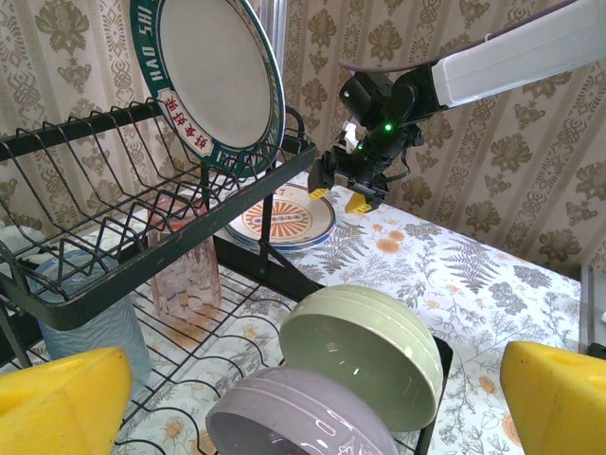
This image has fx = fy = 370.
**Question:** moving the gripper 100 mm forward: do the fingertips end up past the bowl at pixel <282, 409>?
**Answer:** Yes.

**Question:** The bowl at pixel <282, 409> is fixed. To meet it, should the plate at pixel <206, 61> go farther from the camera or closer to the camera? Reply with one of those two words.
**Answer:** Closer.

**Question:** Down or up in the picture: which way must the bowl at pixel <282, 409> go to end up at the plate at pixel <206, 61>?
**Answer:** Up.

**Question:** From the camera's perspective, does the plate at pixel <206, 61> sit right or left of the hand?
**Answer:** Left.

**Question:** Along the horizontal axis, does the gripper sit right of the bowl at pixel <282, 409>?
**Answer:** Yes.

